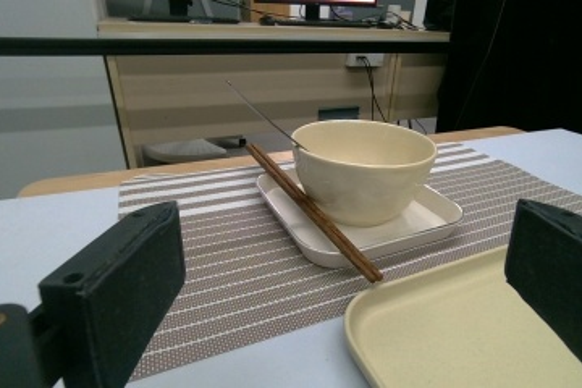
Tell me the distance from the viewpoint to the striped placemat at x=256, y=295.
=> approx. 22.3 cm
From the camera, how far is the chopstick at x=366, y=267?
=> approx. 21.7 cm
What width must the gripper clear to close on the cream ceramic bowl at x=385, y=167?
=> approx. 10.2 cm
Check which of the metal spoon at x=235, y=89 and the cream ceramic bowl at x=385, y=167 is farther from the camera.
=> the metal spoon
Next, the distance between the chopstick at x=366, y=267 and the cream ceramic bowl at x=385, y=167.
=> approx. 7.1 cm
